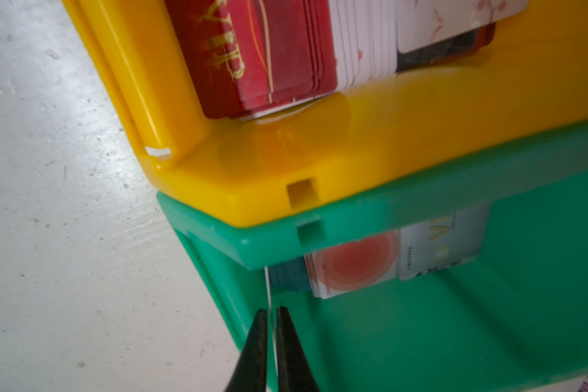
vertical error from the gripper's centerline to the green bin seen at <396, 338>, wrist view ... Down 3.6 cm.
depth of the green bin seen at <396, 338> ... 12.4 cm.
